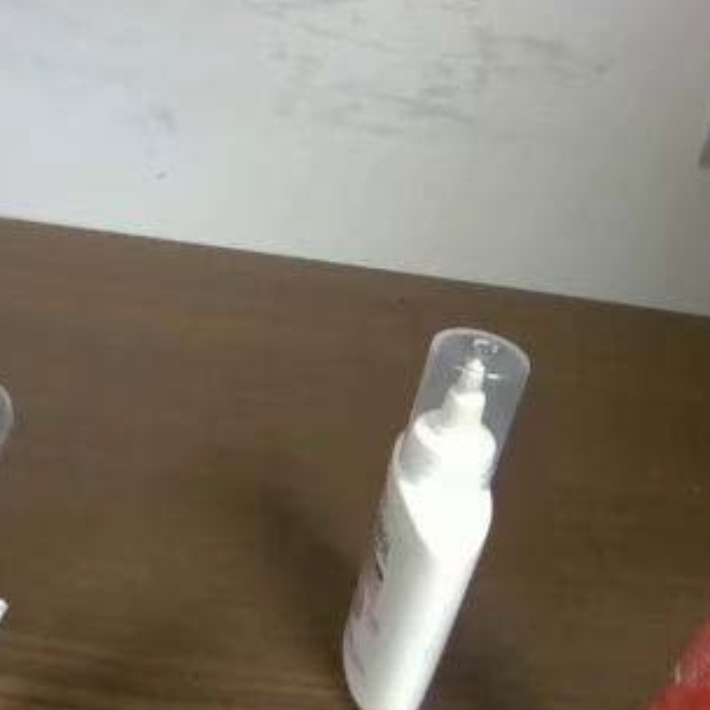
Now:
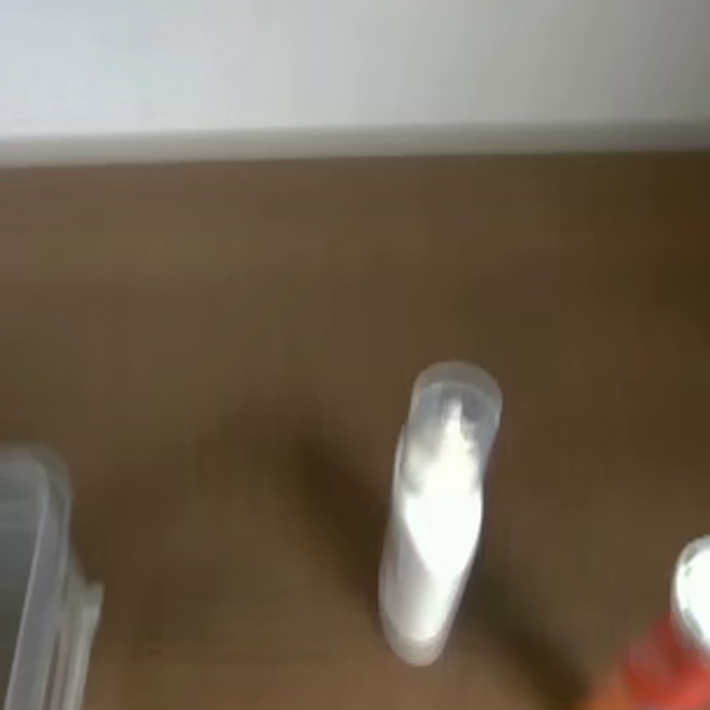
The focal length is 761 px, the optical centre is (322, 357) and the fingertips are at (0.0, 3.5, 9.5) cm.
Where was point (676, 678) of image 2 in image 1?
out of view
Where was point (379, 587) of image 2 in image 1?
[344, 643]
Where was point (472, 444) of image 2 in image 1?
[491, 414]
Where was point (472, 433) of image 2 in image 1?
[493, 395]
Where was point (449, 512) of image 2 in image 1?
[458, 496]
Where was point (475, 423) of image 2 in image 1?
[497, 381]
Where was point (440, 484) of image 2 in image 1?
[452, 458]
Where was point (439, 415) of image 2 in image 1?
[458, 365]
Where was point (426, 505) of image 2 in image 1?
[434, 484]
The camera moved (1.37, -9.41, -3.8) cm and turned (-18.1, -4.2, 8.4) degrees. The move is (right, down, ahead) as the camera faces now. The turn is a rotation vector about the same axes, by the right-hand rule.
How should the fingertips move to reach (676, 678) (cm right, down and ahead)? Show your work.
Match in image 1: out of view, so can't triangulate
Depth: about 23.2 cm
Right of the camera: about 10.9 cm
Down from the camera: about 9.9 cm
From the fingertips = (right, down, depth) - fingertips = (10.9, 9.9, 23.2) - (0.0, 3.5, 9.5) = (10.9, 6.4, 13.7) cm
Between the fingers? no
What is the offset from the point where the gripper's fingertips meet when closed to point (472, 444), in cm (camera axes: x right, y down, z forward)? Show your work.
Match in image 1: (491, 414)
Lens distortion: small
With the camera's turn undone = (491, 414) rotated by (18.1, 4.2, -8.4) degrees = (546, 138)
Shift in y = 138 - 444 = -306 px
Pixels from centre = 138 - 357 = -219 px
Depth = (focal length * move down - pixels from centre * move ahead) / shift = (761 * (-9.41) - (-219) * (-3.8)) / (-306) = (-7161.01 - 832.2) / (-306) = -7993.21 / (-306) = 26.1 cm
Right of the camera = (x - centre x) * depth / focal length = (472 - 322) * 26.1 / 761 = 5.1 cm
Down from the camera = (y - centre y) * depth / focal length = (444 - 357) * 26.1 / 761 = 3.0 cm
From the fingertips = (right, down, depth) - fingertips = (5.1, 3.0, 26.1) - (0.0, 3.5, 9.5) = (5.1, -0.5, 16.6) cm
Between the fingers? no
